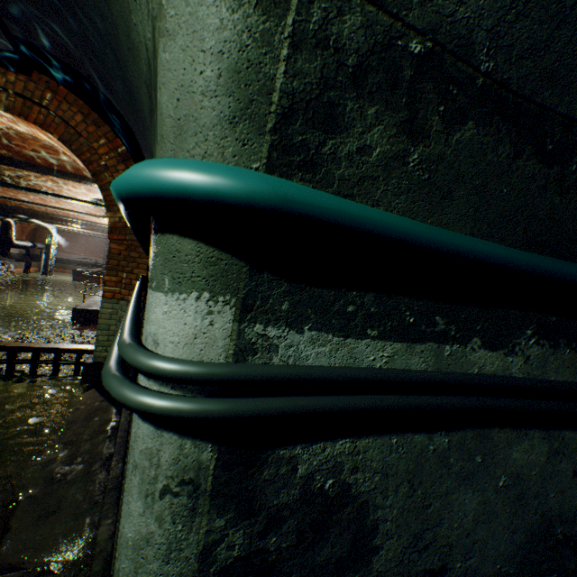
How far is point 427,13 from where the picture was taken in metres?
0.88

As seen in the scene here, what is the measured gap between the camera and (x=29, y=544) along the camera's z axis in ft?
6.69

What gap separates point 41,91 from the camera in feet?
13.7

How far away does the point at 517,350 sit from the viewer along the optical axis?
51.1 inches

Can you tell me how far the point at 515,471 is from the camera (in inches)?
53.7

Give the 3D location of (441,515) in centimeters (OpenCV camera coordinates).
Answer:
(67, 99, 126)

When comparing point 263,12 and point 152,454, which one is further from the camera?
point 152,454

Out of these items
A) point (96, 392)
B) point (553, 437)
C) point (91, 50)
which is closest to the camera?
point (553, 437)

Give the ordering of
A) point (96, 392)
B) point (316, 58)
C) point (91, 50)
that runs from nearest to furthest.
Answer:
point (316, 58) < point (91, 50) < point (96, 392)

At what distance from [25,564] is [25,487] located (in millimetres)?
1104

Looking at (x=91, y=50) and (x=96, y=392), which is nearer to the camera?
(x=91, y=50)

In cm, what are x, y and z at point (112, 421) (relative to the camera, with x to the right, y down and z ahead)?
(-208, 157, 340)

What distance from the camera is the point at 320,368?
0.92m

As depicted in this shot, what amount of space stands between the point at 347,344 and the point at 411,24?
1014 mm

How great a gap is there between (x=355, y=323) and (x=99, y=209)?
19.5 meters

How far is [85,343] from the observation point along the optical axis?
7.22 metres

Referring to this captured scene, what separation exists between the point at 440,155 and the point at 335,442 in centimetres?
109

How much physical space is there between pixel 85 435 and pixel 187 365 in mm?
3555

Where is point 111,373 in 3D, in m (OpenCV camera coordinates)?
(-0.53, 0.25, 0.86)

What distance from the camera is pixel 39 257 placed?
1548 inches

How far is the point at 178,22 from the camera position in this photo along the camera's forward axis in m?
0.76

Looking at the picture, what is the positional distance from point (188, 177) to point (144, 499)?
92cm

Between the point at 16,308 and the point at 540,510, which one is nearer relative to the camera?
the point at 540,510
